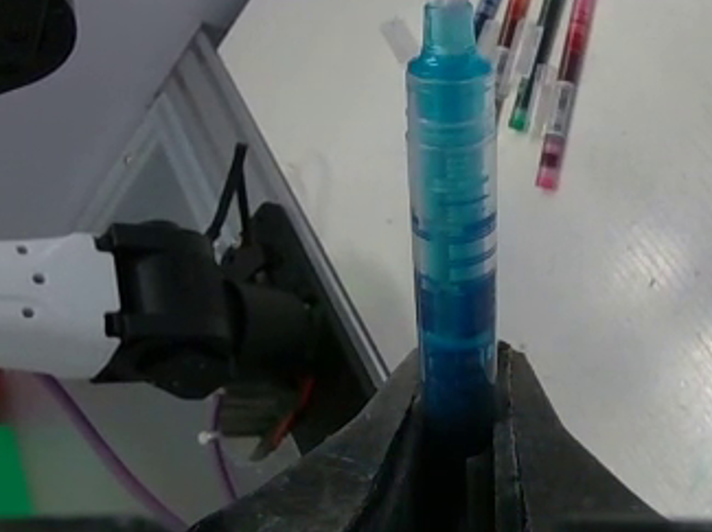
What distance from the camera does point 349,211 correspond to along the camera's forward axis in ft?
1.889

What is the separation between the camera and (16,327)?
441mm

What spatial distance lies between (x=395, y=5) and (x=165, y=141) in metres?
0.266

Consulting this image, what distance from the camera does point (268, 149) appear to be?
65.1 cm

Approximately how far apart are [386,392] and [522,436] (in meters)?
0.026

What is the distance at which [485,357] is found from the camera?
0.107 metres

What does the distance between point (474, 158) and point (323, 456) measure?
0.124 ft

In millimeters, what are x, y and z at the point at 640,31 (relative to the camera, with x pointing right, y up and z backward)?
(148, 123, -430)

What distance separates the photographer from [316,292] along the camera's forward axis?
0.573 meters

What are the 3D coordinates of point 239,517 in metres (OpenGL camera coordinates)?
(-0.010, -0.023, -0.081)

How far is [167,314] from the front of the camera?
475mm

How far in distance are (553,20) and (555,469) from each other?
16.62 inches

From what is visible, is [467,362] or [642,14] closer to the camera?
[467,362]

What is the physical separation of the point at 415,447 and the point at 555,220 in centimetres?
36.5

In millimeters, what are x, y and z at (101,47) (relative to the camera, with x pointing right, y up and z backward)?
(-201, 176, -729)

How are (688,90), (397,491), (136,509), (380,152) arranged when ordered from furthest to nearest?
1. (136,509)
2. (380,152)
3. (688,90)
4. (397,491)

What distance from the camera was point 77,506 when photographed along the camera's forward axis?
0.766 m

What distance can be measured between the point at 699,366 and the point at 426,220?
0.326 metres

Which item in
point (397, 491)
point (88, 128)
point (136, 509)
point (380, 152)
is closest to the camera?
point (397, 491)

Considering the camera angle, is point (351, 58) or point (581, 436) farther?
point (351, 58)

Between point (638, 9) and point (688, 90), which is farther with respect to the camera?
point (638, 9)

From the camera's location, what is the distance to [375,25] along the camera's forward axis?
1.912ft

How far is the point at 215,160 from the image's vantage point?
693mm
